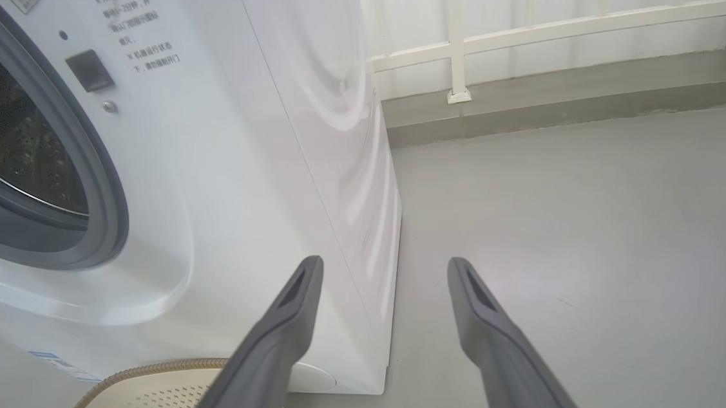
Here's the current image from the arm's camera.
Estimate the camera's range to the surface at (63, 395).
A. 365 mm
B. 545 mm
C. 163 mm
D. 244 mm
B.

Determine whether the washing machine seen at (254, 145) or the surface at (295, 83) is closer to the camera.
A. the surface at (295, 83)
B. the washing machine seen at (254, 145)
B.

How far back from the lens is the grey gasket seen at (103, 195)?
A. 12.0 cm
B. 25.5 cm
B.

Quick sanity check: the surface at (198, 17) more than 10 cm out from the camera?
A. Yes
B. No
A.

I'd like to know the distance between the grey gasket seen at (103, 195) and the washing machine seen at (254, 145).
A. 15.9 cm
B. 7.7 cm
A.

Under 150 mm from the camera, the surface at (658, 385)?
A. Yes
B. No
B.

